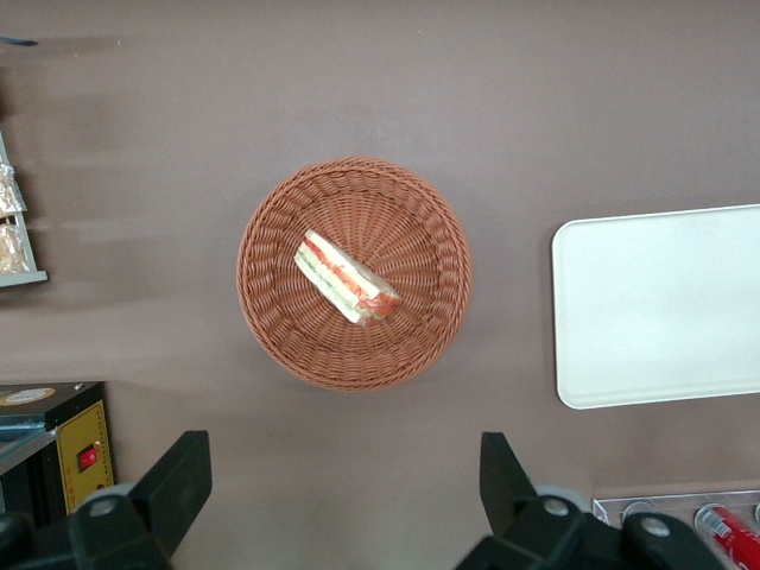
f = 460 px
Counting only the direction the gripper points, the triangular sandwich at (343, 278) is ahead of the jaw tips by 14.7 inches.
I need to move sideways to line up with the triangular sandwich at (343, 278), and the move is 1.2 inches to the left.
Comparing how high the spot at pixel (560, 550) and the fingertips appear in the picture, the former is lower.
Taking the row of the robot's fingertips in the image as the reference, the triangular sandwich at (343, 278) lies above it.
